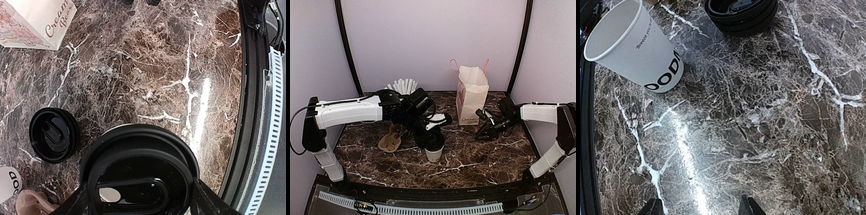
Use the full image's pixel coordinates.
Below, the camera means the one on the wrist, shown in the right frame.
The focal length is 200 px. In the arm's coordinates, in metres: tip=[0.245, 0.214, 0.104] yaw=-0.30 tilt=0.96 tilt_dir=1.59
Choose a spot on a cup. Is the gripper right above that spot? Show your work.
Cup: pixel (644, 51)
Going straight down, the gripper lands at: (743, 200)
Gap right in the image: about -0.072 m
Gap up in the image: about 0.142 m
Image right, in the arm's axes = (cos(yaw), sin(yaw)) = (cos(-0.30), sin(-0.30)) = (0.955, -0.296)
Image up, in the arm's axes = (-sin(yaw), cos(yaw)) = (0.296, 0.955)
Move = gap right * image right + gap up * image up = -0.072 * (0.955, -0.296) + 0.142 * (0.296, 0.955) = (-0.027, 0.157) m
Target = tip + move = (0.245, 0.214) + (-0.027, 0.157) = (0.218, 0.371) m
Distance to move = sqrt((-0.027)^2 + 0.157^2) = 0.159 m
Lined up (within 0.02 m)? 0.159 >= 0.02, so no
